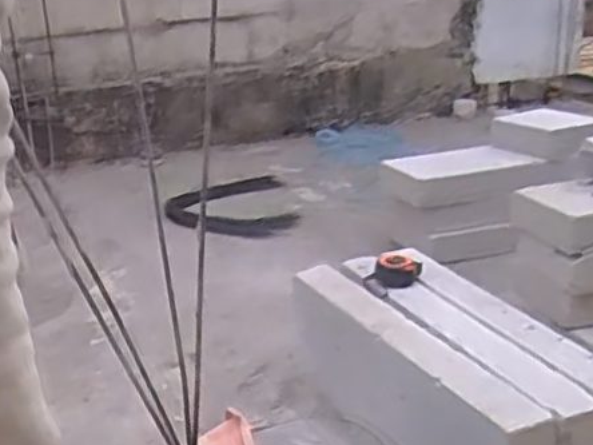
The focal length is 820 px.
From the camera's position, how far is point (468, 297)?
4.644 feet

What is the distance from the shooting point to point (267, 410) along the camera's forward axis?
4.799 feet

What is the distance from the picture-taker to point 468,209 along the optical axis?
6.173 feet

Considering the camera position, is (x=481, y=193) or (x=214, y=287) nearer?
(x=481, y=193)

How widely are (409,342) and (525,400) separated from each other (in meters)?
0.207

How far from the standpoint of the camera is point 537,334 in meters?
1.297

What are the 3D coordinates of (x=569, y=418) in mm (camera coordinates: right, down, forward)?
(354, 256, 1100)

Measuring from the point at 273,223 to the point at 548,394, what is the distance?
1371 millimetres

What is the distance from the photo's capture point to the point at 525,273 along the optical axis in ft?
5.478

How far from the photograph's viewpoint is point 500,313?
1.355 m

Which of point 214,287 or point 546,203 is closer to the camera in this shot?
point 546,203

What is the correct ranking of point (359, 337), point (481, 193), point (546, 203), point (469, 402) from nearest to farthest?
point (469, 402) < point (359, 337) < point (546, 203) < point (481, 193)

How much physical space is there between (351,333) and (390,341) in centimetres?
9.3

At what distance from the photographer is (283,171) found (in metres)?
2.720

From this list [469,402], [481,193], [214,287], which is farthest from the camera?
[214,287]

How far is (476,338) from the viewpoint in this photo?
1.263 m

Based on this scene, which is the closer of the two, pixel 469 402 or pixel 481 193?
pixel 469 402

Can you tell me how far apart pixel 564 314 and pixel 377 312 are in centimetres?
41.8

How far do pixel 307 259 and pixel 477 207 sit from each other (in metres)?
0.567

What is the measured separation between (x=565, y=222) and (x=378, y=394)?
53.7 centimetres

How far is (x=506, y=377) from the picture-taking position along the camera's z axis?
1.167 metres

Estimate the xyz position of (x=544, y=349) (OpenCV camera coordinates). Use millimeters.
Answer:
(366, 189, 1252)

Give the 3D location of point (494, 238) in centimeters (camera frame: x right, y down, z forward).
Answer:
(41.4, 3.4, 176.0)
